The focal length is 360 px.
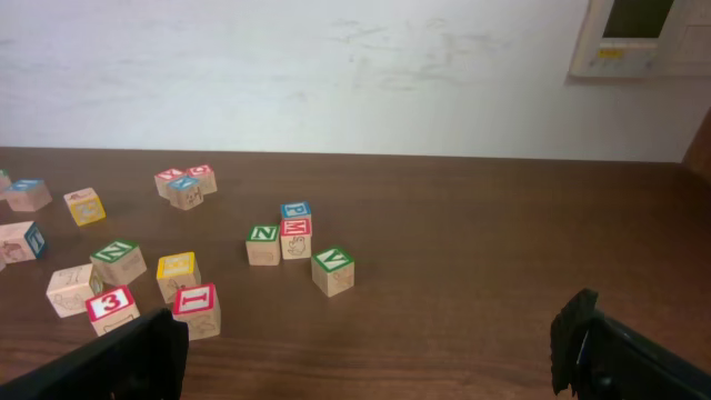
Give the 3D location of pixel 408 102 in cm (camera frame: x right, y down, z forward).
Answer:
(9.0, -15.6, 58.3)

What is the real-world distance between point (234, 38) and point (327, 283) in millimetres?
410

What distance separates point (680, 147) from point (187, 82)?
0.831 m

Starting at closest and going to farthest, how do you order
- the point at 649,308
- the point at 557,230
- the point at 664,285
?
the point at 649,308
the point at 664,285
the point at 557,230

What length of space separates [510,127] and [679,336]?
0.380 meters

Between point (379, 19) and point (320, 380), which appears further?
point (379, 19)

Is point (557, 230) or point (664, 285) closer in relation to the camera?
point (664, 285)

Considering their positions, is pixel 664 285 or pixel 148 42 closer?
pixel 664 285

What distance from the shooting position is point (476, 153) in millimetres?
627

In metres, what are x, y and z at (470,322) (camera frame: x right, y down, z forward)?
(0.103, 0.108, 0.312)

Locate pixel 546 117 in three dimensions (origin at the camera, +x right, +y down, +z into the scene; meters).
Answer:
(0.319, -0.135, 0.590)

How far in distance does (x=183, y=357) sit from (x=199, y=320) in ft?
0.695

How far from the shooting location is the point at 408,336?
0.299m

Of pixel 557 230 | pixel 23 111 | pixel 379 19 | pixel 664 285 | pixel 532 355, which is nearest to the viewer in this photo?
pixel 532 355

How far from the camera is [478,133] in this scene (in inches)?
23.92

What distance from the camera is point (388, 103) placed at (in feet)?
1.919

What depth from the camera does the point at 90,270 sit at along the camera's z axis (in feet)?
1.035

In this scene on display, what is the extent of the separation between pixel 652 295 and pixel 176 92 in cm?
67.6

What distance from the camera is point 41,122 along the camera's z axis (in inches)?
24.05

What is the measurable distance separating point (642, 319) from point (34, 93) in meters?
0.869

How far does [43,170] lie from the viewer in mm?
557

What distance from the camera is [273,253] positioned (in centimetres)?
36.6

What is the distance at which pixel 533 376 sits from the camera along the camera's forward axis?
269mm
